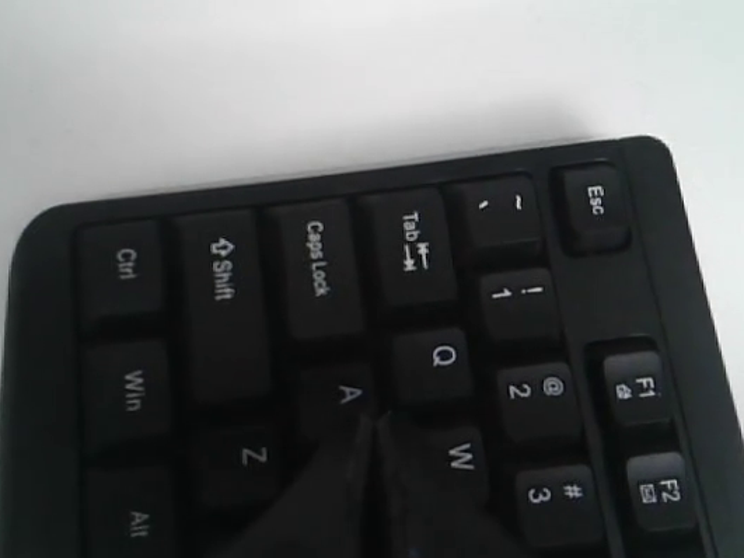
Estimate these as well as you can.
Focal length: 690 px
- The keyboard @ [241, 293] is on the left or the right of the end effector?
- Left.
- How far is the key @ [348, 396] laterally from where the fingertips are?
- Left: 0.4 centimeters.
- How far forward until the jaws are level with the key @ [348, 396]?
- ~1.6 centimeters.
- how far do the fingers have to go forward to get to the keyboard @ [241, 293]
- ~2.6 centimeters.
